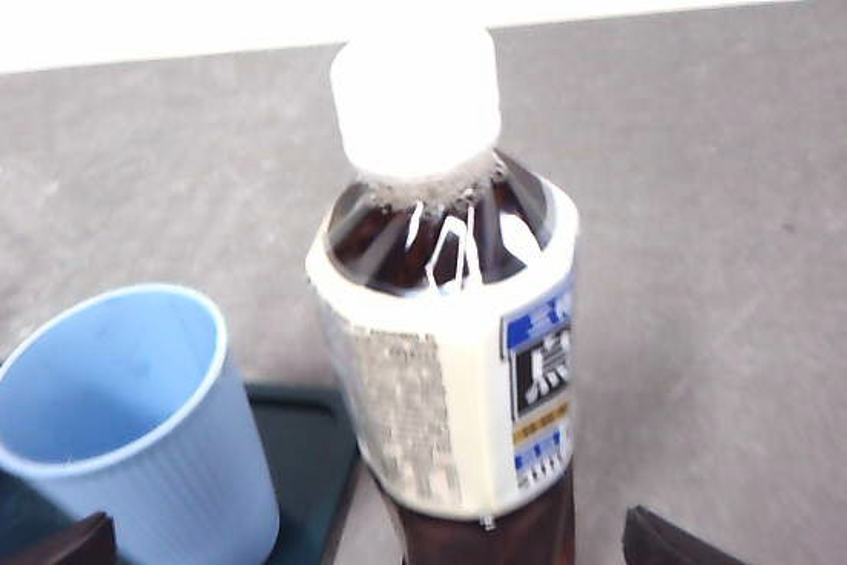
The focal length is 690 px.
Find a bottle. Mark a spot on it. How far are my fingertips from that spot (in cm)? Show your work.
Where the fingertips would meet: at (373, 532), depth ≈ 12.3 cm
Bottle: at (456, 353), depth ≈ 14.5 cm
Ahead = object depth − fingertip depth = 14.5 − 12.3 = 2.2 cm
Right of the fingertips ≈ 1.7 cm
Down from the fingertips ≈ -3.2 cm
Distance = √(ahead² + right² + down²) = √(2.2² + 1.7² + (-3.2)²) = 4.2 cm
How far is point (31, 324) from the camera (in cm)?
43.2
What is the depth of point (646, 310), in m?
0.35
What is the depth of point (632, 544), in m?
0.12
